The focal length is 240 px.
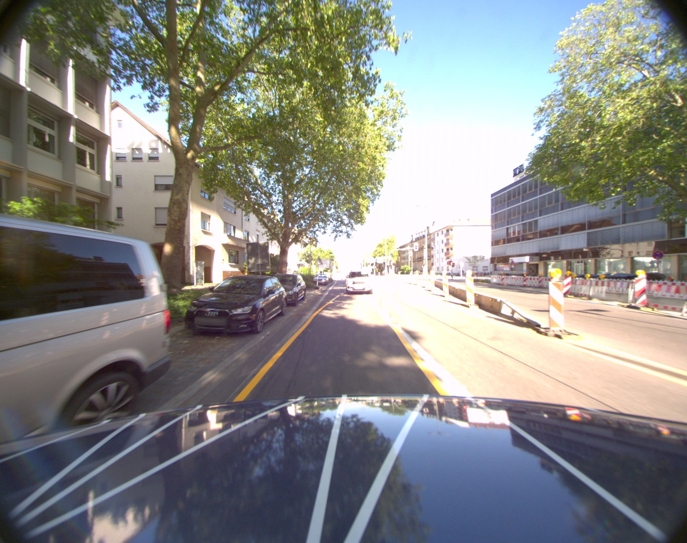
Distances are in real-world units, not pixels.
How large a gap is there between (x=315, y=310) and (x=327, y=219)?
702 inches

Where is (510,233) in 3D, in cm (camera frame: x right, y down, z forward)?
(3016, -737, 4385)

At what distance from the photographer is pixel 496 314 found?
821cm

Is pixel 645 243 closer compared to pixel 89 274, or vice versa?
pixel 89 274

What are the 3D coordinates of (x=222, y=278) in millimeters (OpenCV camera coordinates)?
(-13413, 447, 26503)

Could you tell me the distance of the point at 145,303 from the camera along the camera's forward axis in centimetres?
256

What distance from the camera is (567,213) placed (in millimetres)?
32117

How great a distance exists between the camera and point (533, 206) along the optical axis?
37982 millimetres

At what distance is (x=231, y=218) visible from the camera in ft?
97.9

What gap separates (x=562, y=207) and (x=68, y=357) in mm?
45868

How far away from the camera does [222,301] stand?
5922 mm

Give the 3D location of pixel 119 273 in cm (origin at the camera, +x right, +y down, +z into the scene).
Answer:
(-215, -1, 231)

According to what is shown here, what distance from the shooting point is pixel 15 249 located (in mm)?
1593

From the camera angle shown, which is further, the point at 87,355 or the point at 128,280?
the point at 128,280

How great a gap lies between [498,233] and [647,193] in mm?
27234

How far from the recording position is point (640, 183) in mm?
18581

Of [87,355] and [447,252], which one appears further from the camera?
[447,252]

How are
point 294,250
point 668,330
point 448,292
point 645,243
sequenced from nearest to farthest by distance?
point 668,330
point 448,292
point 645,243
point 294,250

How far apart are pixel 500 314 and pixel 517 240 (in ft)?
139

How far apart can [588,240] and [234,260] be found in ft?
143

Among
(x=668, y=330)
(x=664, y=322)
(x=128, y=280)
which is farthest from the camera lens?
(x=664, y=322)

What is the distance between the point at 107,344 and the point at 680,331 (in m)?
11.1

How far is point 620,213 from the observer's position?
85.2 ft
